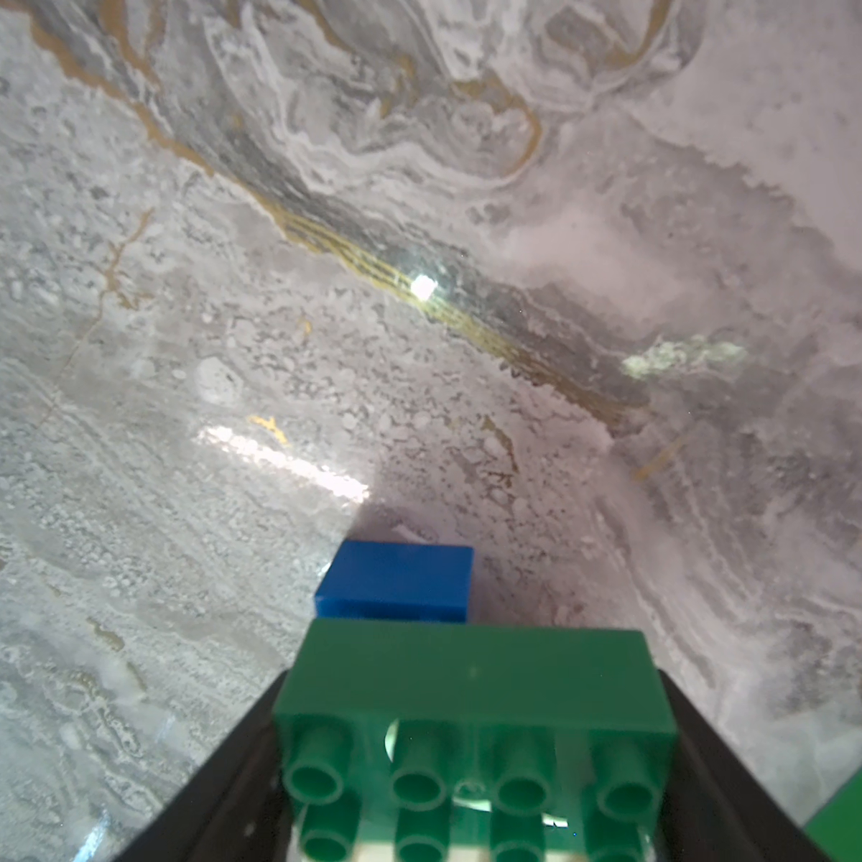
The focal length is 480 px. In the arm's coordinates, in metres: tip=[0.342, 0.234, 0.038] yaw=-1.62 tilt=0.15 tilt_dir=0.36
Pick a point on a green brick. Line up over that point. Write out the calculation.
Green brick: at (525, 723)
Spot straight below the gripper: (469, 698)
Offset right in the picture ≈ 0.010 m
Offset up in the picture ≈ 0.017 m, after correcting for the viewing angle (in raw pixels, the point is below the landing spot)
Picture right, in the arm's axes = (cos(yaw), sin(yaw)) = (cos(-1.62), sin(-1.62)) = (-0.049, -0.999)
Picture up, in the arm's axes = (-sin(yaw), cos(yaw)) = (0.999, -0.049)
Move = offset right × picture right + offset up × picture up = 0.010 × (-0.049, -0.999) + 0.017 × (0.999, -0.049) = (0.016, -0.011) m
Target = tip + move = (0.342, 0.234) + (0.016, -0.011) = (0.358, 0.223) m
Distance to move = √(0.016² + (-0.011)²) = 0.019 m
Lined up before the move (within 0.02 m)? 0.019 < 0.02, so yes
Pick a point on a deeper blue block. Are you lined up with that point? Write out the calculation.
Deeper blue block: at (386, 582)
Spot straight below the gripper: (469, 698)
Offset right in the picture ≈ -0.018 m
Offset up in the picture ≈ 0.015 m
Picture right, in the arm's axes = (cos(yaw), sin(yaw)) = (cos(-1.62), sin(-1.62)) = (-0.049, -0.999)
Picture up, in the arm's axes = (-sin(yaw), cos(yaw)) = (0.999, -0.049)
Move = offset right × picture right + offset up × picture up = -0.018 × (-0.049, -0.999) + 0.015 × (0.999, -0.049) = (0.016, 0.017) m
Target = tip + move = (0.342, 0.234) + (0.016, 0.017) = (0.358, 0.251) m
Distance to move = √(0.016² + 0.017²) = 0.023 m
Lined up (within 0.02 m)? 0.023 ≥ 0.02, so no
